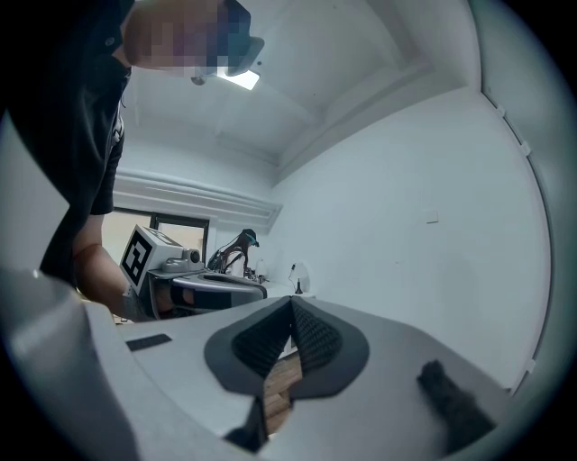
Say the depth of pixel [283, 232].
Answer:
224.9 cm
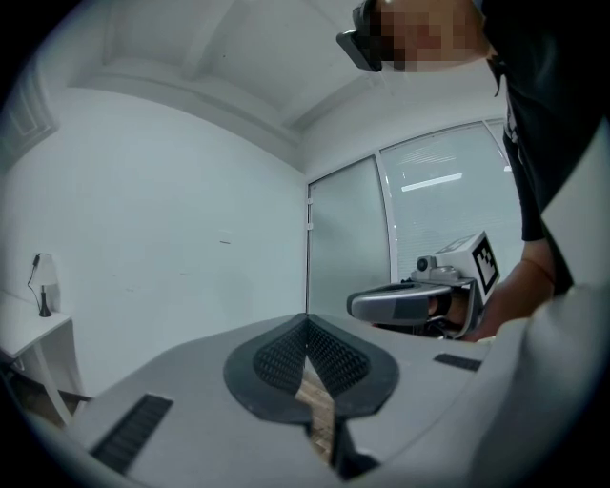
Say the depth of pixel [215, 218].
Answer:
108.9 cm
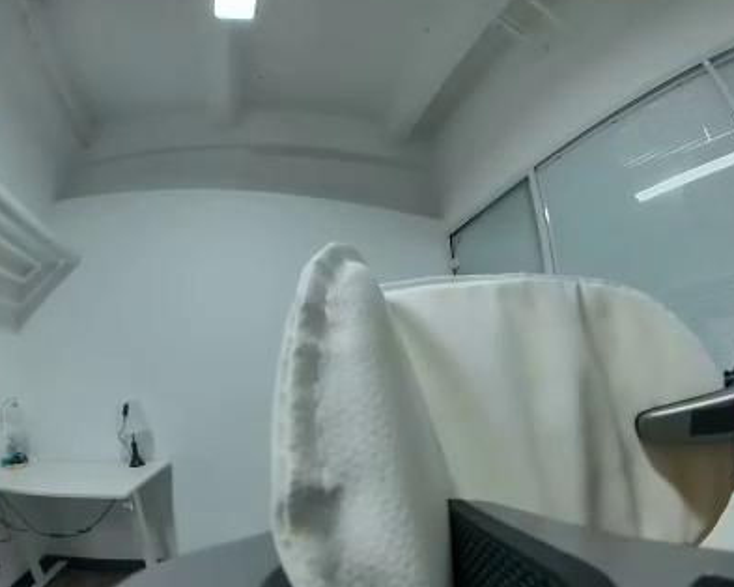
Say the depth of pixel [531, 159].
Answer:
164.2 cm
